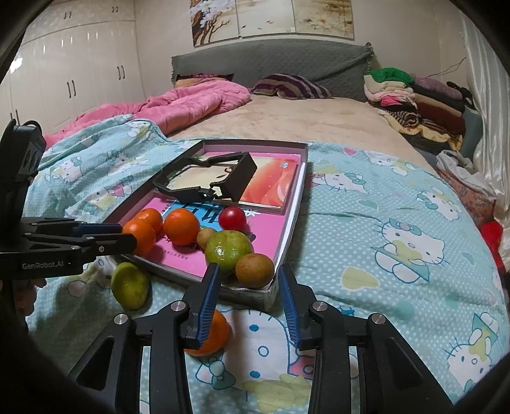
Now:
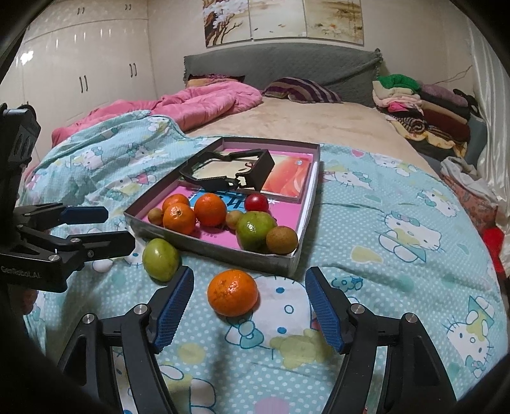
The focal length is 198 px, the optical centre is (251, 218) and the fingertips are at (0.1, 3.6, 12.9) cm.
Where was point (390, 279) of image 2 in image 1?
[388, 307]
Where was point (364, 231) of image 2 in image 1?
[358, 247]
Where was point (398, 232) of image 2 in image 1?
[398, 246]
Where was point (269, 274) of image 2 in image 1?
[243, 306]
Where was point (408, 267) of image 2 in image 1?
[408, 290]
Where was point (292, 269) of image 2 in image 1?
[268, 302]
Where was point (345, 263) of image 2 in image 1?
[334, 291]
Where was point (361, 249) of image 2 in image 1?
[354, 271]
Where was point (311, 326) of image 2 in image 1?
[289, 371]
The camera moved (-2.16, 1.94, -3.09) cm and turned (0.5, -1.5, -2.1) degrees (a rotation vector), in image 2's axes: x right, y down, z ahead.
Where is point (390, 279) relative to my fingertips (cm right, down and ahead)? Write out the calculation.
Same point in image 1: (388, 307)
Lens distortion: too large to triangulate
Depth by eye ≈ 14.6 cm
Right of the camera ≈ 13.2 cm
Down from the camera ≈ 5.8 cm
From the fingertips = (right, down, depth) - fingertips = (13.2, 5.8, 14.6) - (0.1, 3.6, 12.9) = (13.1, 2.2, 1.7) cm
Would closing now pinch that exact spot? no
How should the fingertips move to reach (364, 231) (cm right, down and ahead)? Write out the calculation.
Same point in image 1: (358, 247)
Lens distortion: too large to triangulate
Depth by eye ≈ 20.2 cm
Right of the camera ≈ 13.1 cm
Down from the camera ≈ 1.5 cm
From the fingertips = (right, down, depth) - fingertips = (13.1, 1.5, 20.2) - (0.1, 3.6, 12.9) = (13.0, -2.1, 7.3) cm
Would closing now pinch that exact spot? no
